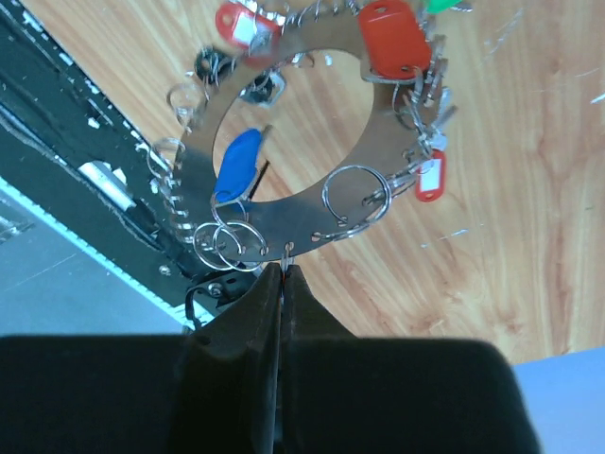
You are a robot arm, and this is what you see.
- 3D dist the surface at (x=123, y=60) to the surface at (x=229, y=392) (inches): 9.2
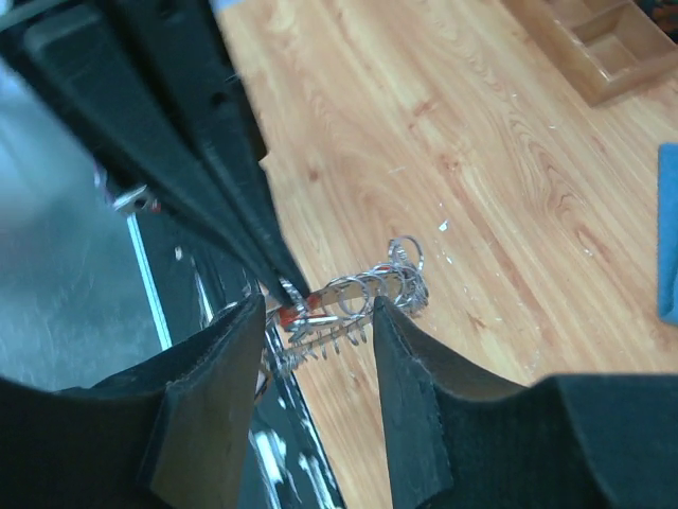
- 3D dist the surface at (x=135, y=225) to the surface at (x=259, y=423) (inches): 11.7
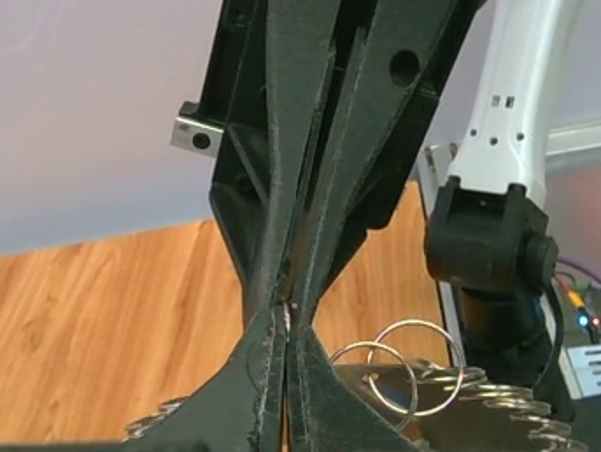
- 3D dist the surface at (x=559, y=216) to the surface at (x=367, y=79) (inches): 22.2
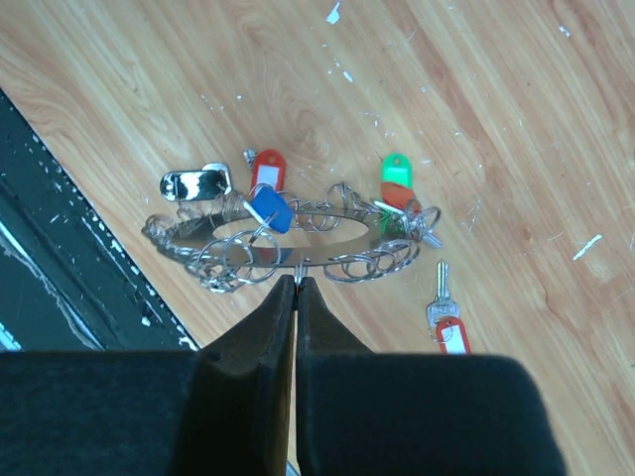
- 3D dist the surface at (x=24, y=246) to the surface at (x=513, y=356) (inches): 15.5
